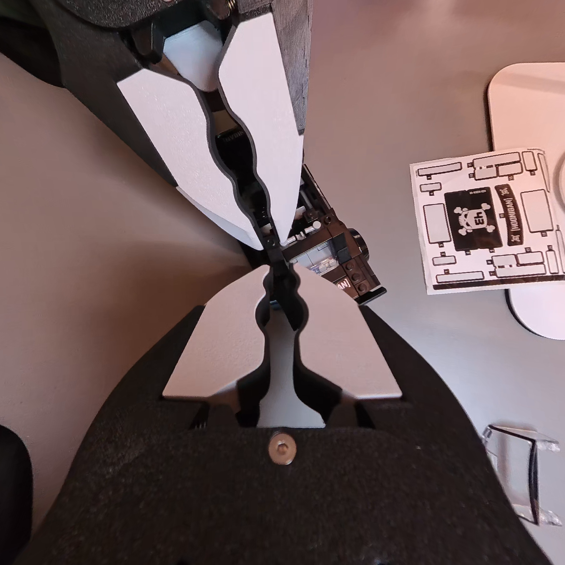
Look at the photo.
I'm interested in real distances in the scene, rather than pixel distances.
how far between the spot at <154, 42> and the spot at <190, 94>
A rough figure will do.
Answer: 2 cm
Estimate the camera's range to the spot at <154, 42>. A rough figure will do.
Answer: 9 cm
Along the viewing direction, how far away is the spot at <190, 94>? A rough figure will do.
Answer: 10 cm
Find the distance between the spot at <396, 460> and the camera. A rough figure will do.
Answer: 5 cm
